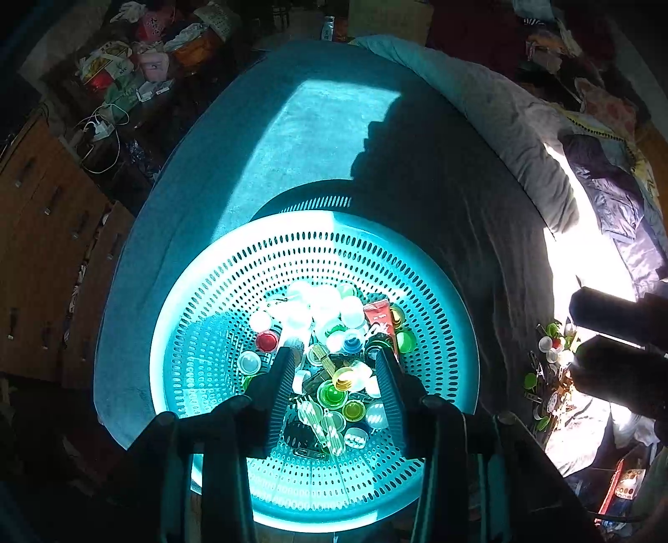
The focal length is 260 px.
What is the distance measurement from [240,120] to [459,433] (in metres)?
0.665

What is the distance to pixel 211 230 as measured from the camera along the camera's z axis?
38.8cm

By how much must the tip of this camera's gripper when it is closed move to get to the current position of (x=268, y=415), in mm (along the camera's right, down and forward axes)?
(-23, 9, -53)

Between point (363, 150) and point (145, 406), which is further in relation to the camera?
point (363, 150)

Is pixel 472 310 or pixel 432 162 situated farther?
pixel 432 162

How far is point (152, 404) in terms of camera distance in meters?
0.294

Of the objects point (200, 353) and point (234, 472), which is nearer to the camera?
point (234, 472)

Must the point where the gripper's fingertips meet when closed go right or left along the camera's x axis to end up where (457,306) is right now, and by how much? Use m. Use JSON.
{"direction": "right", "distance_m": 0.138}

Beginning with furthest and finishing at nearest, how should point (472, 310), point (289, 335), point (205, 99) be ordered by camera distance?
point (205, 99)
point (472, 310)
point (289, 335)

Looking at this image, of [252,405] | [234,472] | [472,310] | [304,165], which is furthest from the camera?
[304,165]

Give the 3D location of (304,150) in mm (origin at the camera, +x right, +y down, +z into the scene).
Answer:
(-60, -271, 457)

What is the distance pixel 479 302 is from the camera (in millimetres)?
382

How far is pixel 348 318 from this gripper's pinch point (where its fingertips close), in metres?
0.207

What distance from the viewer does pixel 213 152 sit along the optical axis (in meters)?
0.445

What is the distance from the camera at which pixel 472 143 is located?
20.35 inches

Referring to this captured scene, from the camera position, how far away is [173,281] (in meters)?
0.355

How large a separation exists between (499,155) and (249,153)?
0.614 m

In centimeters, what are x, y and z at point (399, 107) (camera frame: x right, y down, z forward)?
(16.9, -47.1, 53.9)

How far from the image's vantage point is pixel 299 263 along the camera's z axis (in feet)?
1.088

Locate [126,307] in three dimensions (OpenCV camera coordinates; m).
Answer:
(-0.364, 0.035, 0.336)

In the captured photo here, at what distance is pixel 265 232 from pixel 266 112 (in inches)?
16.67

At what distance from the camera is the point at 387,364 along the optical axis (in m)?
0.107

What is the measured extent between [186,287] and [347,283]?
208 millimetres

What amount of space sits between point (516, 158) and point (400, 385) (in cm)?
67.6

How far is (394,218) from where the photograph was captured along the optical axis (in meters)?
0.421

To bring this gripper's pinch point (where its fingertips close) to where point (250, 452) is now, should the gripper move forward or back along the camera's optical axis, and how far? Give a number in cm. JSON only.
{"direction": "back", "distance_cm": 6.3}

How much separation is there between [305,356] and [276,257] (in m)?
0.134
